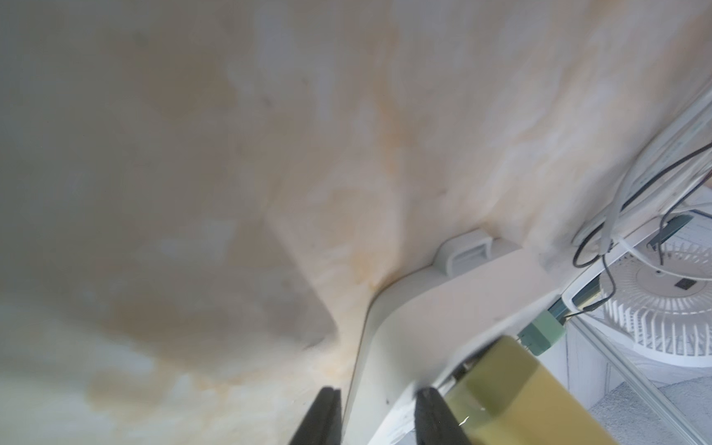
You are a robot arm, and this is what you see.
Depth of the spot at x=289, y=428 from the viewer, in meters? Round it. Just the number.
0.16
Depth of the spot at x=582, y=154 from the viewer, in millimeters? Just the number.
101
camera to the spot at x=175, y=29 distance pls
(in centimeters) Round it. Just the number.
3
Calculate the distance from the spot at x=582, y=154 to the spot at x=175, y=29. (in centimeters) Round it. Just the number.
13
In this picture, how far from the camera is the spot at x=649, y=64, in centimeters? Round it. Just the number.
8
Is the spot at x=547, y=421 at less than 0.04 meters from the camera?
No.
